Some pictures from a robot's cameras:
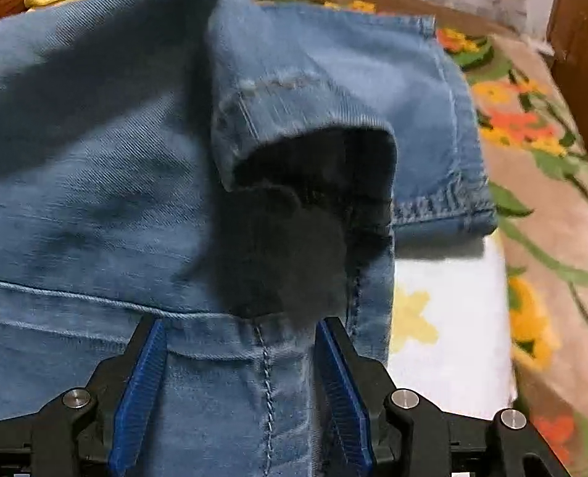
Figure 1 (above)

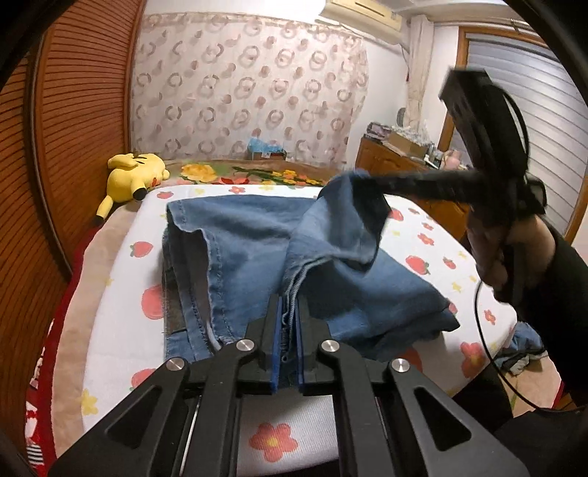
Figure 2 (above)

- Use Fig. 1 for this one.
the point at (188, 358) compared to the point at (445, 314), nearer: the point at (188, 358)
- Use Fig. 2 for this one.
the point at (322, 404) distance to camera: 15.1 centimetres
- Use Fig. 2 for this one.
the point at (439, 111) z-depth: 144.6 centimetres
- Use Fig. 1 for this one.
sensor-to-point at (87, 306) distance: 11.6 centimetres
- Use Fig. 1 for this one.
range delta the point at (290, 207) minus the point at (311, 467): 3.2 centimetres
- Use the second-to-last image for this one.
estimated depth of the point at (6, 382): 9.8 centimetres
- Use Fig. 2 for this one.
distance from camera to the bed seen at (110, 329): 15.8 centimetres
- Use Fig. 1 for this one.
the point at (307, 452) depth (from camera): 10.5 centimetres
